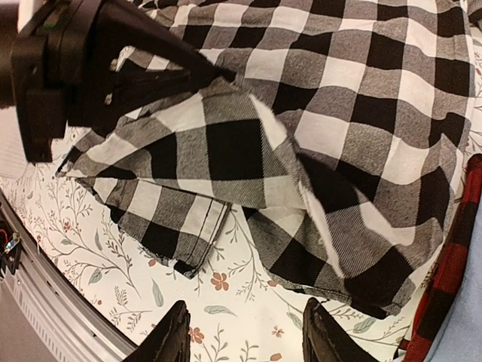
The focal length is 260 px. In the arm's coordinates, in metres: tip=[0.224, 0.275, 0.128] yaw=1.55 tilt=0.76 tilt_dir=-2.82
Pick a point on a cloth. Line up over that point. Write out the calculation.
Cloth: pixel (352, 132)
Going straight down, the gripper lands at: (287, 278)
Offset right in the image ≈ 0.062 m
Offset up in the image ≈ 0.111 m
Image right, in the arm's axes = (cos(yaw), sin(yaw)) = (cos(1.55), sin(1.55)) = (0.021, 1.000)
Image up, in the arm's axes = (-sin(yaw), cos(yaw)) = (-1.000, 0.021)
Move = offset right × image right + offset up × image up = 0.062 × (0.021, 1.000) + 0.111 × (-1.000, 0.021) = (-0.110, 0.064) m
Goal = tip + move = (0.224, 0.275) + (-0.110, 0.064) = (0.114, 0.339) m
Distance to move = √((-0.110)² + 0.064²) = 0.127 m
Already lined up (within 0.02 m)? 0.127 ≥ 0.02, so no
